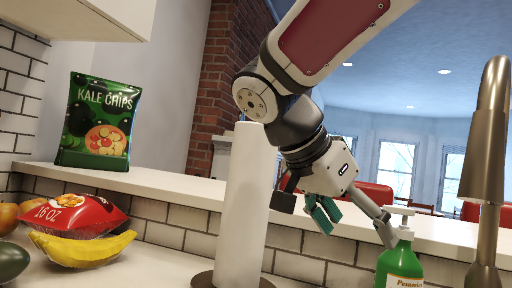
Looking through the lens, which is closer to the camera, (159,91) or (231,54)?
(159,91)

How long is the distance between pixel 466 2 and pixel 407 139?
5220 mm

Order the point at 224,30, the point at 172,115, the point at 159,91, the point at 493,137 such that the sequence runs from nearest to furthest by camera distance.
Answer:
the point at 493,137, the point at 159,91, the point at 172,115, the point at 224,30

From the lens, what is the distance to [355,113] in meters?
7.809

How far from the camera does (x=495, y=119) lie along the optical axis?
303mm

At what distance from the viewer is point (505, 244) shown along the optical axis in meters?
0.607

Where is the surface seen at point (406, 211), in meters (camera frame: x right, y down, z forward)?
(0.231, 0.104, 0.486)

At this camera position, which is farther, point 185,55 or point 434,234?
point 185,55

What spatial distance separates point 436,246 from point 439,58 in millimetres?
4237

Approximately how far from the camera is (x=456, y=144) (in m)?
7.036

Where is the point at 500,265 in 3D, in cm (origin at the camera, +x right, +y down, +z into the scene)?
(38.9, 19.3, 50.4)

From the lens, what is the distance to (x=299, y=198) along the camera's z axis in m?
0.949

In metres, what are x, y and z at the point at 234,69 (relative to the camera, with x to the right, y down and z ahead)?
(-0.178, -0.616, 2.618)

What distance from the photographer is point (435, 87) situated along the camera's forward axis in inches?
204.91

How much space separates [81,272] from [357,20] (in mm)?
559

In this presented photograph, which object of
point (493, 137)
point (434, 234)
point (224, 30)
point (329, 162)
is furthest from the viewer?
point (224, 30)

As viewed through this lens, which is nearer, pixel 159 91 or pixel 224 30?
pixel 159 91

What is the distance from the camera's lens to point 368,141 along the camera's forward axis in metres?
7.761

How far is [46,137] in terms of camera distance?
3.058ft

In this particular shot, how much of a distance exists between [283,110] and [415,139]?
807.8 centimetres

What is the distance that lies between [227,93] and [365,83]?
12.220 ft

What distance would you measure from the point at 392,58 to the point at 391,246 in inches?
172.49

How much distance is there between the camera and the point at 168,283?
1.749ft
